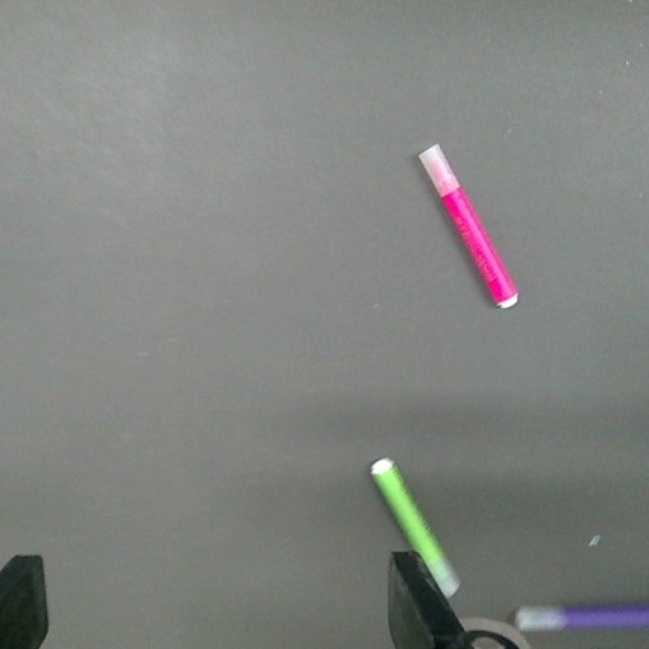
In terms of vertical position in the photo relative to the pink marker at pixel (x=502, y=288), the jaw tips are further down.
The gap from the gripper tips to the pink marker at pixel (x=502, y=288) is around 36.2 cm.
